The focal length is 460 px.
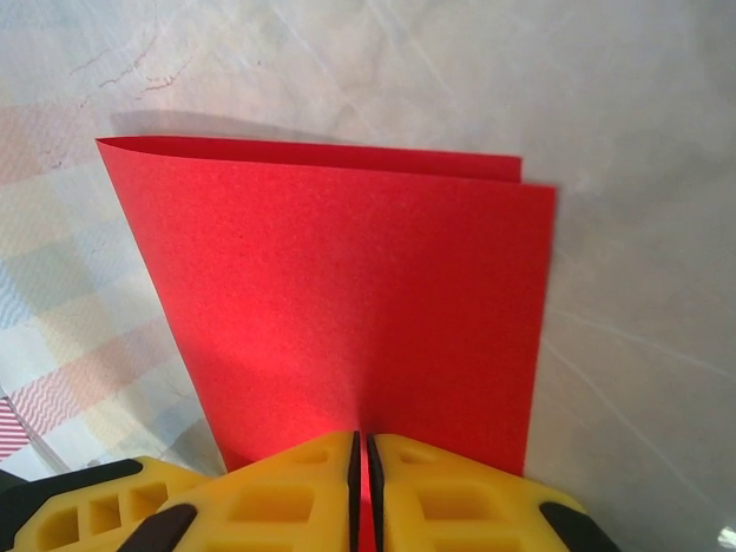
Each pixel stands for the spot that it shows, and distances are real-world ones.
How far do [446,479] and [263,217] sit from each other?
0.051 m

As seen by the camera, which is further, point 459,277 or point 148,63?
point 148,63

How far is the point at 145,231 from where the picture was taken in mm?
107

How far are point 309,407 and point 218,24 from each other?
73mm

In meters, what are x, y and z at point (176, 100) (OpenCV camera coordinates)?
(-0.035, -0.032, 0.084)

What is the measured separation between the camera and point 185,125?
8.6 cm

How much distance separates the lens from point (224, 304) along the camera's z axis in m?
0.100

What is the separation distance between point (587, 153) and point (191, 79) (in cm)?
6.5

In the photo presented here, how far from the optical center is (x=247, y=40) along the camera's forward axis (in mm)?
67

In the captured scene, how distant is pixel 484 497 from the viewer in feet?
0.219

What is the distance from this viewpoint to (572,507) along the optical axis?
0.065 metres

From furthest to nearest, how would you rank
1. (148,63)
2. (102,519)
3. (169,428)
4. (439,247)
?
(169,428), (102,519), (148,63), (439,247)

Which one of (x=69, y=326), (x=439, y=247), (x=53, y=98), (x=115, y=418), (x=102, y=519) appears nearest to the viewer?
(x=439, y=247)

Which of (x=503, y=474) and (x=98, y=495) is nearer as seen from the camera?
(x=503, y=474)

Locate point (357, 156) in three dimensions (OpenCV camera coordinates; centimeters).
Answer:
(-0.1, -1.6, 6.4)

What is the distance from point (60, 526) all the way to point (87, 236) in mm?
87

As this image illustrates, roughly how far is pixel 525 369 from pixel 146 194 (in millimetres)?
83

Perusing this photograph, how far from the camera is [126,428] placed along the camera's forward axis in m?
0.230

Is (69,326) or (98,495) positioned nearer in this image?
(98,495)

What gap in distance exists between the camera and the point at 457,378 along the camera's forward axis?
0.230 feet

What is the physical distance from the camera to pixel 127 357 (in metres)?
0.174

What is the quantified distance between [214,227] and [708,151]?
76 millimetres

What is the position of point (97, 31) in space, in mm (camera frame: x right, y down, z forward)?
(-54, -49, 90)
